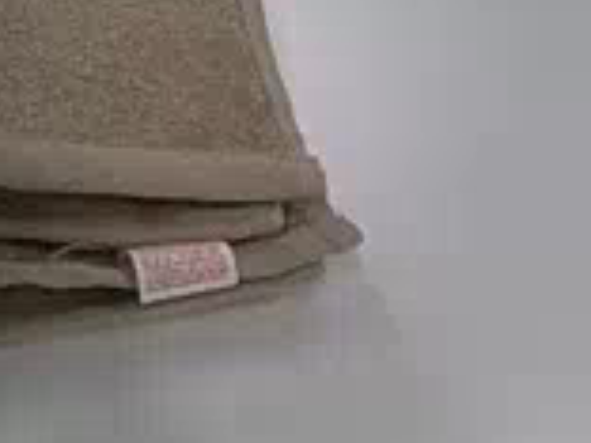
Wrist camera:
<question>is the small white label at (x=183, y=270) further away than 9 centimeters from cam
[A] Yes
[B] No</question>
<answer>[A]</answer>
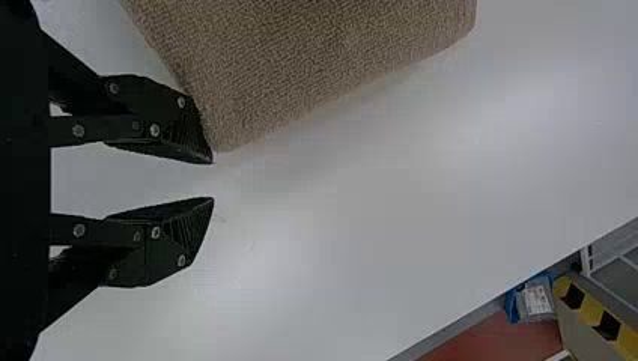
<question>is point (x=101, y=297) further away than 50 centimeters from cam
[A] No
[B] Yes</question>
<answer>[A]</answer>
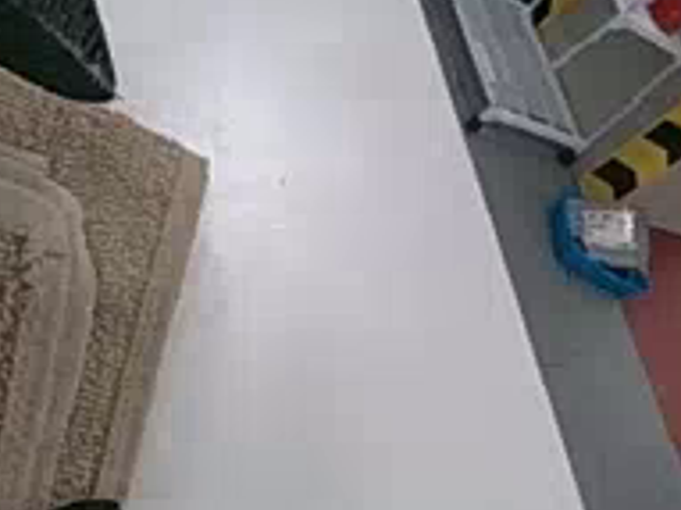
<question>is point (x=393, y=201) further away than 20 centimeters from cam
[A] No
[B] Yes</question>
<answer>[B]</answer>
